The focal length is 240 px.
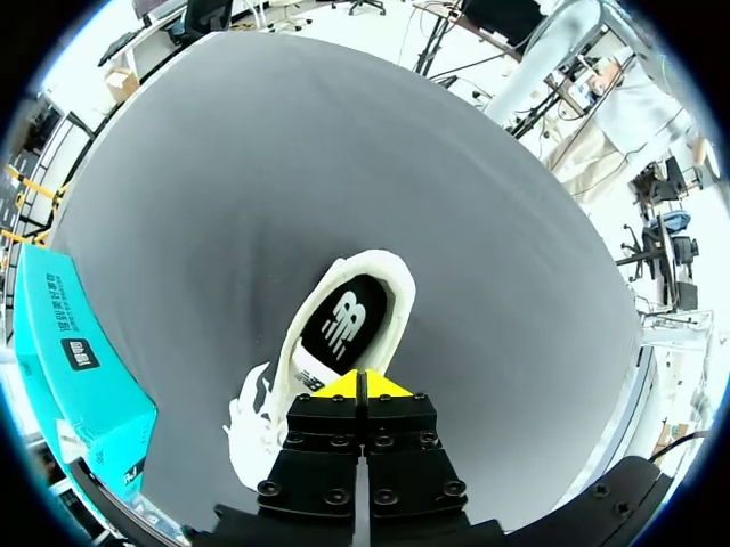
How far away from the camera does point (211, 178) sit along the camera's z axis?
25.4 cm

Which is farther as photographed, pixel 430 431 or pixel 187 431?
pixel 187 431

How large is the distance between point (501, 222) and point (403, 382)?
0.810ft

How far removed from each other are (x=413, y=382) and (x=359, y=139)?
30.9cm

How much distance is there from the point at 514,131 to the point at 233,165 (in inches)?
48.68

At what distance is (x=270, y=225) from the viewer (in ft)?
0.84

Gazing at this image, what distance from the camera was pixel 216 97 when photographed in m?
0.27

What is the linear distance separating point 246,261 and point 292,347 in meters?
0.14

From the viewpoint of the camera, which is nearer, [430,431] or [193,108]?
[430,431]

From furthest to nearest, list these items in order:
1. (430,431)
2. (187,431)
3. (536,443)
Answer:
(536,443) → (187,431) → (430,431)

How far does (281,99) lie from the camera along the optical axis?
0.918 feet

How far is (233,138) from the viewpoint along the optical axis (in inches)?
10.42

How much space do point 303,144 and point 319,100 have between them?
9.3 centimetres

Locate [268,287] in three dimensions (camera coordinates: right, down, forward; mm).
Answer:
(-102, 9, 247)

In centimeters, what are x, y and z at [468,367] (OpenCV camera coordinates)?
(12.8, 10.7, 26.0)

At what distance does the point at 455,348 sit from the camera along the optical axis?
0.26 metres

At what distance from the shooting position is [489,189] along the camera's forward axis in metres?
0.29

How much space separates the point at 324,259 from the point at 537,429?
0.42 m

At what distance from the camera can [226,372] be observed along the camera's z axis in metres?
0.23

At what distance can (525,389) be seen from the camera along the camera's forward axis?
10.43 inches

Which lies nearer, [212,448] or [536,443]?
[212,448]

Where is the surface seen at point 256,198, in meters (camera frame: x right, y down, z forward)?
(-0.128, -0.097, 0.258)

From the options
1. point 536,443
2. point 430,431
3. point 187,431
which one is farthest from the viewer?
point 536,443
